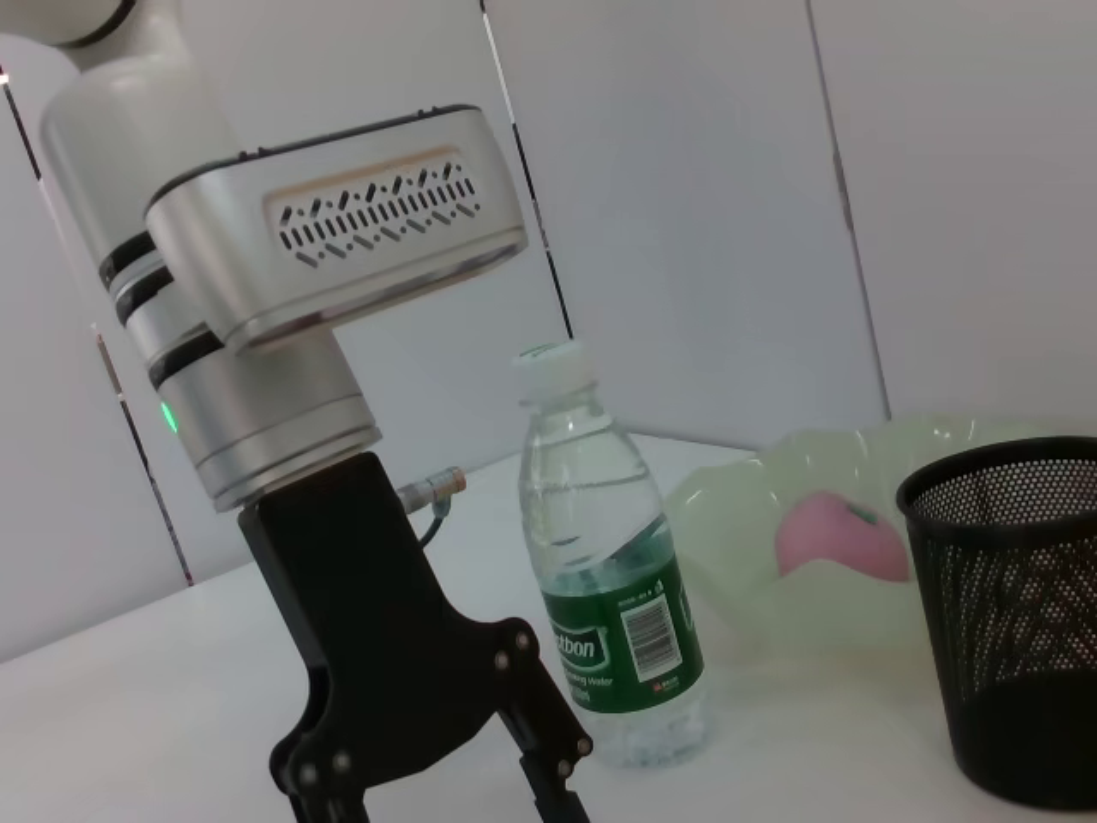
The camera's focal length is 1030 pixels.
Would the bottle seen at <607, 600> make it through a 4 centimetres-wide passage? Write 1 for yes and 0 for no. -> 0
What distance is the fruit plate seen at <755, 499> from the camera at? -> 60.9 centimetres
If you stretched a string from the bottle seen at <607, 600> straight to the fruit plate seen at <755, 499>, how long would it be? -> 21.4 centimetres
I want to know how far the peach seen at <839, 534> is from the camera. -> 51.5 centimetres
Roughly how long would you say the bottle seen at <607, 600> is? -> 18.1 centimetres
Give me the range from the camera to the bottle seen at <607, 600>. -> 41.9 centimetres
